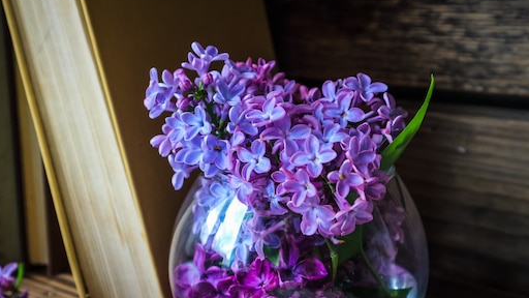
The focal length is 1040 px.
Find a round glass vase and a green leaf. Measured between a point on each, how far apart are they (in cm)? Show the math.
Round glass vase: at (296, 286), depth ≈ 44.7 cm
Green leaf: at (406, 133), depth ≈ 43.8 cm
Offset in the image plane ≈ 7.9 cm
Depth offset = 44.7 − 43.8 = 0.9 cm
Distance = √(offset in the image plane² + depth offset²) = √(7.9² + 0.9²) = 8.0 cm
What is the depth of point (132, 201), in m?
0.505
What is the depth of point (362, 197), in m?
0.417
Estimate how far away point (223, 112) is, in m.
0.442
